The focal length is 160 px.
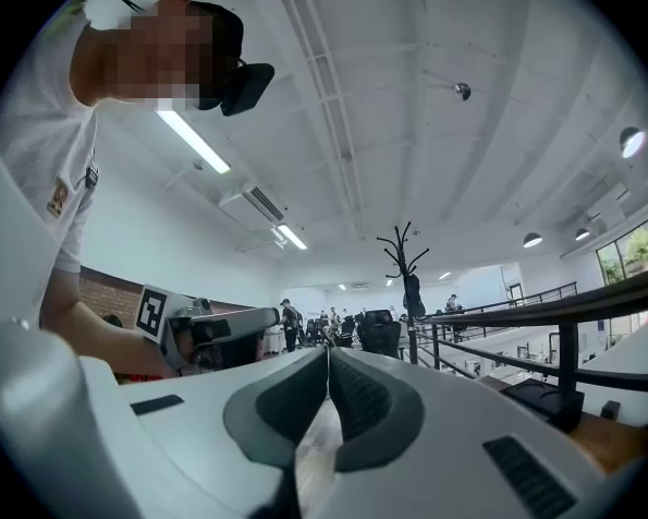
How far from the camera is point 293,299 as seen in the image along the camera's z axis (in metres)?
5.724

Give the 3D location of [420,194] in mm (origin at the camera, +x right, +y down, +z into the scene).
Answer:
(2364, -1601, 3534)

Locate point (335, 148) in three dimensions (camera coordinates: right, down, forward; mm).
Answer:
(185, -1747, 2316)

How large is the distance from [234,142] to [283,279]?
170.01 inches

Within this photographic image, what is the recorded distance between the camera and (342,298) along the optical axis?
5.321 metres

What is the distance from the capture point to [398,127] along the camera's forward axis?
2.131 metres

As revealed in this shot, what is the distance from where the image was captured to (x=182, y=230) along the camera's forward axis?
275.4cm

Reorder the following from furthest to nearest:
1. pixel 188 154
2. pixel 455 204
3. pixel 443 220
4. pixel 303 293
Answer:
pixel 303 293
pixel 443 220
pixel 455 204
pixel 188 154

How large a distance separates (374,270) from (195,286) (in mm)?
4682

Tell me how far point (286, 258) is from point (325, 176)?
3.376 meters

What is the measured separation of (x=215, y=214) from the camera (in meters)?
3.383

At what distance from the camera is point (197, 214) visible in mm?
3076

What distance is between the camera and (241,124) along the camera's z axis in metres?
1.970

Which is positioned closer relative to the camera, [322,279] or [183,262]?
[183,262]

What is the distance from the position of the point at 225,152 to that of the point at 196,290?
280.3 cm

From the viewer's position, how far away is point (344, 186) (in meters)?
3.088

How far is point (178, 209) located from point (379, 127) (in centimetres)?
404.5

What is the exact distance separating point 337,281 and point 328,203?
2463 millimetres

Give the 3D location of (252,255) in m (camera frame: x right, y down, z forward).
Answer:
(-2.145, -0.120, 4.674)

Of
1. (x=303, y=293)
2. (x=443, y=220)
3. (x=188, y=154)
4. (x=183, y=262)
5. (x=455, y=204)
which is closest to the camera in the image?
(x=188, y=154)

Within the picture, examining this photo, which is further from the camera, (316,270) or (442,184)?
(316,270)

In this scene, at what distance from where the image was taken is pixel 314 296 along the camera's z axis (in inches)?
219.06

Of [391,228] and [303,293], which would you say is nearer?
[391,228]
